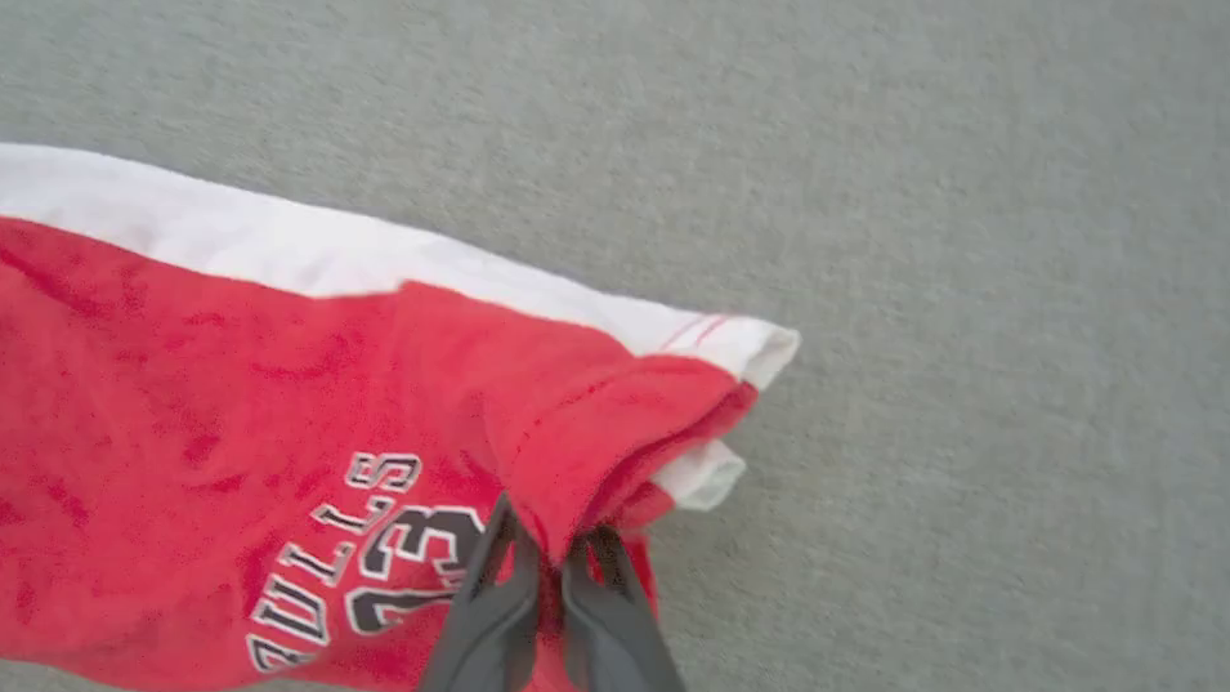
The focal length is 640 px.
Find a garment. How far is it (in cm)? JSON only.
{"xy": [148, 405], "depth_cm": 17.8}
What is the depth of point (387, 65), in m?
0.21
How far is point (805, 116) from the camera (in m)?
0.20
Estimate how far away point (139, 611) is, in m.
0.16
